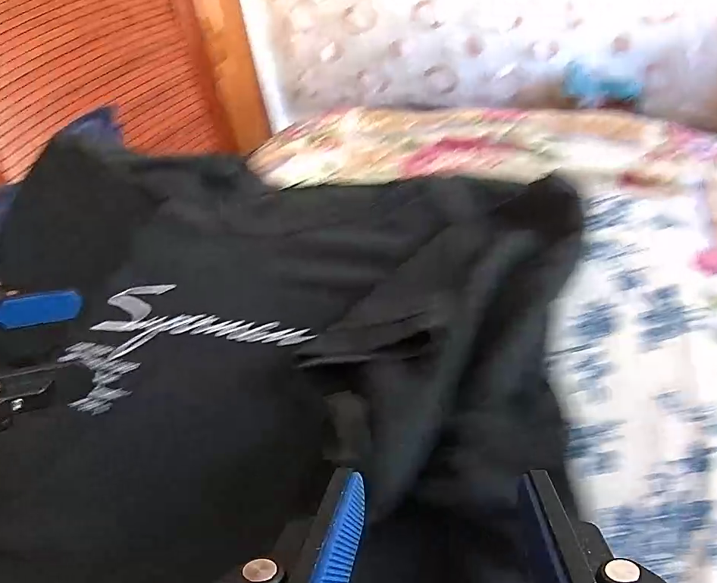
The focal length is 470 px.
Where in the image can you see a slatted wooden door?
[50, 29]

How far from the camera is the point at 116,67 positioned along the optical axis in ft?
3.116

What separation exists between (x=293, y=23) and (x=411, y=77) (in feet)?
2.045

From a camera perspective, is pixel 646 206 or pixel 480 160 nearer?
pixel 646 206

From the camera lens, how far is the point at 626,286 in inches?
24.11

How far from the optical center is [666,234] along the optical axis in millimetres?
694

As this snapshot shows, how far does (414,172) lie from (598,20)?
113.6 cm

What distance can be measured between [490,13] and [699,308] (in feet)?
5.005

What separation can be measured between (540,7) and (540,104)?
418mm

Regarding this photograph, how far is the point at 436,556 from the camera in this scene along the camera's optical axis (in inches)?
6.40

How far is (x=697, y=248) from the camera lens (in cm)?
65.2

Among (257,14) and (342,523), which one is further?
(257,14)

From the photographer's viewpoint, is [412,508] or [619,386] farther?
[619,386]

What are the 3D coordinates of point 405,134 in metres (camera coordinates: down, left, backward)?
(-0.425, -0.112, -1.228)

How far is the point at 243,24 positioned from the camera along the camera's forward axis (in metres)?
1.969

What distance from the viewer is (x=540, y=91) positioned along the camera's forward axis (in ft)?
5.570

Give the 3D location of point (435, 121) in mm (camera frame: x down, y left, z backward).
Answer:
(-481, -198, -1261)

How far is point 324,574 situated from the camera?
7.6cm
